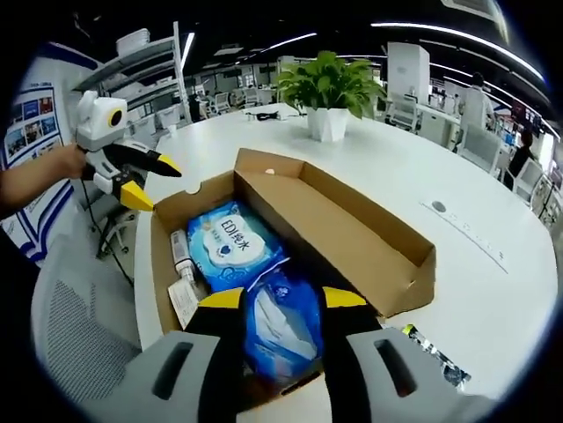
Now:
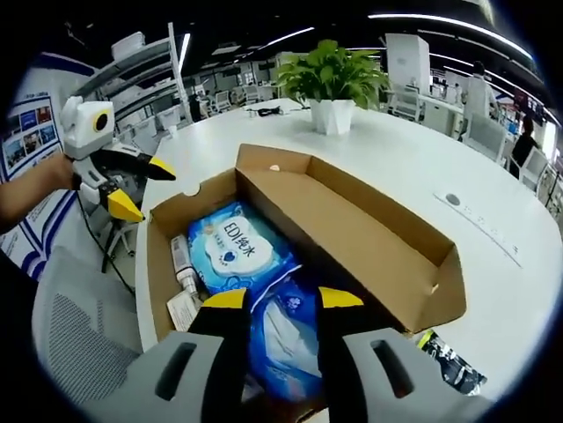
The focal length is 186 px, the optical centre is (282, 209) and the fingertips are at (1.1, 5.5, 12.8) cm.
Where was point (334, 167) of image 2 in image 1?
[326, 173]
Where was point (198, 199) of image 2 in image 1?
[198, 197]
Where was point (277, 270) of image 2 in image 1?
[268, 262]
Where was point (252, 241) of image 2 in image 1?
[246, 237]
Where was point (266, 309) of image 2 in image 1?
[256, 297]
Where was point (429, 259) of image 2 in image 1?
[410, 260]
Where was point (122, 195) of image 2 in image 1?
[135, 186]
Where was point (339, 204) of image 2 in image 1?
[328, 207]
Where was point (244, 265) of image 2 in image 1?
[239, 258]
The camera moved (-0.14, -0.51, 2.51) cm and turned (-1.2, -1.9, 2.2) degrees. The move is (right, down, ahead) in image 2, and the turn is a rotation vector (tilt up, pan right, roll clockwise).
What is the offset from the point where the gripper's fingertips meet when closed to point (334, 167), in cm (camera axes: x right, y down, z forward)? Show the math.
Match in image 1: (326, 173)
Lens distortion: small
Corrected for the turn = (326, 173) rotated by (1.2, 1.9, -2.2) degrees = (331, 167)
Parallax in x = 331 - 334 = -3 px, too small to triangulate
Depth ~ 31.1 cm
Right of the camera ~ 9.2 cm
Down from the camera ~ -7.2 cm
From the fingertips = (right, down, depth) - fingertips = (9.2, -7.2, 31.1) - (1.1, 5.5, 12.8) = (8.1, -12.7, 18.3) cm
Between the fingers? no
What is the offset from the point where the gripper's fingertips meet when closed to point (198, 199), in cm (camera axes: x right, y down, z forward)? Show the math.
Match in image 1: (198, 197)
Lens distortion: small
Corrected for the turn = (198, 197) rotated by (1.2, 1.9, -2.2) degrees = (205, 196)
Parallax in x = 205 - 198 = 7 px, too small to triangulate
Depth ~ 26.3 cm
Right of the camera ~ -12.8 cm
Down from the camera ~ -1.5 cm
From the fingertips = (right, down, depth) - fingertips = (-12.8, -1.5, 26.3) - (1.1, 5.5, 12.8) = (-13.9, -7.0, 13.5) cm
Between the fingers? no
